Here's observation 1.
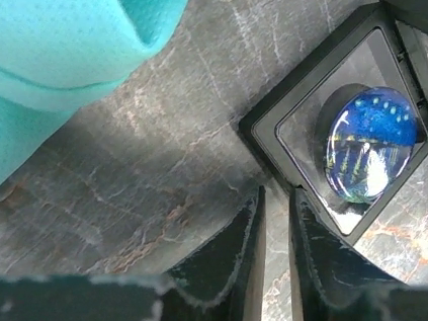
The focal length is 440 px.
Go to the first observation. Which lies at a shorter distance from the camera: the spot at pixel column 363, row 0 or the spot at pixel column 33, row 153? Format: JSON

{"estimate": "spot at pixel column 33, row 153"}

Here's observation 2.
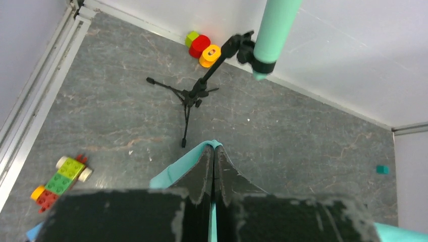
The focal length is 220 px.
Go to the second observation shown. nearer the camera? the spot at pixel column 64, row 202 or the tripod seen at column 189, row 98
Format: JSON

{"estimate": "spot at pixel column 64, row 202"}

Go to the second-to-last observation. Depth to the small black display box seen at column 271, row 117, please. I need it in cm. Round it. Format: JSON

{"estimate_cm": 14}

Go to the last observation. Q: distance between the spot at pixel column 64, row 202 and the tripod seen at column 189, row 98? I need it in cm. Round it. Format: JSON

{"estimate_cm": 48}

